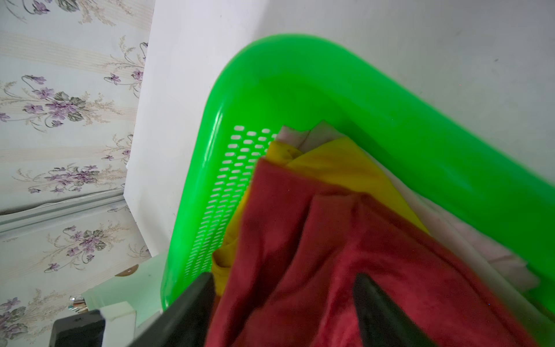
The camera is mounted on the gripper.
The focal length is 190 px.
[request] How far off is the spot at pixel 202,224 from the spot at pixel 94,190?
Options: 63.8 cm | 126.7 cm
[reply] 63.8 cm
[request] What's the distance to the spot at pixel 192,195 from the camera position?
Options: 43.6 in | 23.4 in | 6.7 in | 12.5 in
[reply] 6.7 in
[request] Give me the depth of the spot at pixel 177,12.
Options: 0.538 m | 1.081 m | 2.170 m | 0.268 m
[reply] 0.268 m
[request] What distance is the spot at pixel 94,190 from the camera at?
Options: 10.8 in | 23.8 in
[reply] 23.8 in
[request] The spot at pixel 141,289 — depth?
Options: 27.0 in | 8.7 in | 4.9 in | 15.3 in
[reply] 15.3 in
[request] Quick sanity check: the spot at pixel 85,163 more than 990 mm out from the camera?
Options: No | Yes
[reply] No
